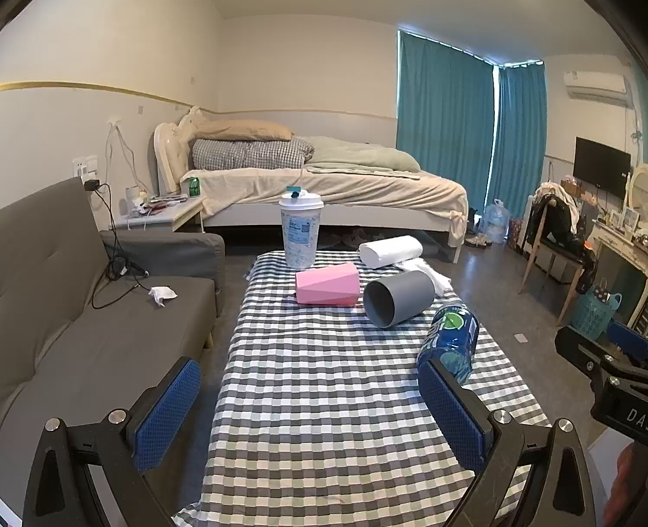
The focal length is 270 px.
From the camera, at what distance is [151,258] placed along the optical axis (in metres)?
0.864

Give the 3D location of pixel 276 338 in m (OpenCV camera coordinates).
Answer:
(-0.063, 0.099, 0.341)

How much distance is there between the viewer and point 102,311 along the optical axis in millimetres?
638

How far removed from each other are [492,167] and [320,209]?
389.0 centimetres

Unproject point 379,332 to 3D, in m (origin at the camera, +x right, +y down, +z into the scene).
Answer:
(0.081, 0.098, 0.369)

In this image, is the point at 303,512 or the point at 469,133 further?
the point at 469,133

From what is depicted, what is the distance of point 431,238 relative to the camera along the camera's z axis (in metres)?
2.186

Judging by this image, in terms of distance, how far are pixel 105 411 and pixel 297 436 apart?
48.3 cm

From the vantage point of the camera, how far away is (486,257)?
6.947ft

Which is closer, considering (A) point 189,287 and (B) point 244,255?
(A) point 189,287

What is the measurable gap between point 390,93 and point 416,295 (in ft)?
10.685

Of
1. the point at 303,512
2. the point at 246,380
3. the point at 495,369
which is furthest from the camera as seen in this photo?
the point at 495,369

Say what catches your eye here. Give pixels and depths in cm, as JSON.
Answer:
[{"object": "grey cup", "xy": [398, 297], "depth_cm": 35.3}, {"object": "white roll", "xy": [390, 251], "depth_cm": 55.8}, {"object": "low table", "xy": [318, 399], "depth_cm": 25.9}, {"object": "lid", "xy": [301, 201], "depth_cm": 48.0}, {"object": "pink cup", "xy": [327, 284], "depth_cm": 40.3}]

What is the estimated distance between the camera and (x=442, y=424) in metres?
0.080

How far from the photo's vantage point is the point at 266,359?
1.002ft

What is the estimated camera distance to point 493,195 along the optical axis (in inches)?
127.00

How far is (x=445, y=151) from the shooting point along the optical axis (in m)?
3.059

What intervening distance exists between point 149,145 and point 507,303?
250.5cm
